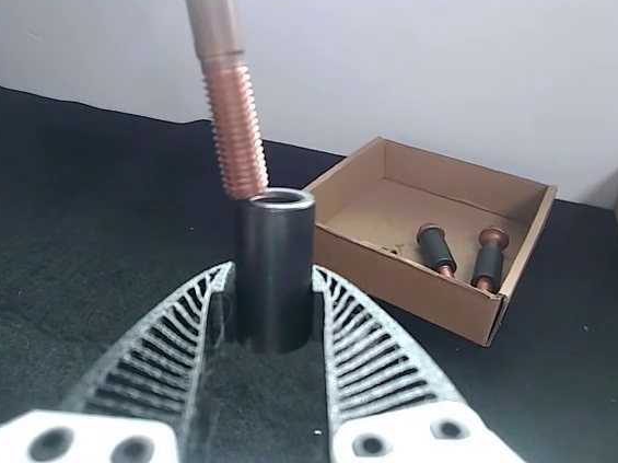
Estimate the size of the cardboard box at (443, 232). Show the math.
Actual size ≈ 16.0 cm
Endpoints: (321, 177), (523, 268)
Apparent size = √((523 - 321)² + (268 - 177)²) = 222 px
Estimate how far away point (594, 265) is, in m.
0.36
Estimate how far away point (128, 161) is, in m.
0.49
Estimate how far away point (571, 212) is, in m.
0.42
